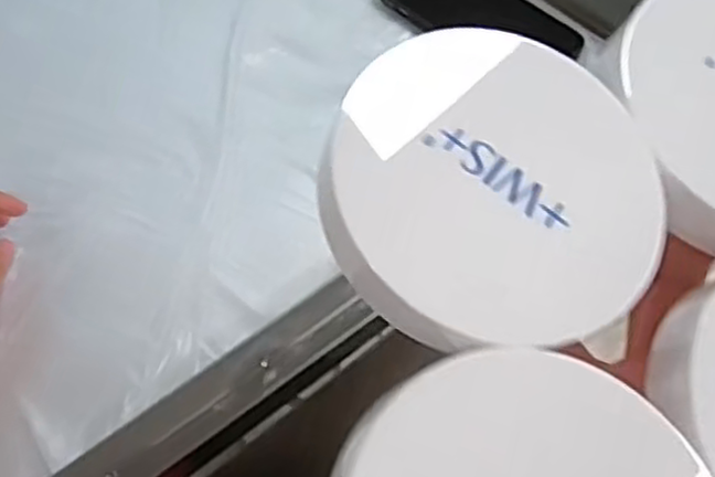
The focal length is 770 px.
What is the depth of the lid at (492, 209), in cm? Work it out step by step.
Edges: (318, 189), (664, 189)
Physical size ≈ 8.2 cm
Size in the image = 664 - 318 = 346 px
Distance = focal length * physical size / size in the image = 770 * 8.2 / 346 = 18.2 cm
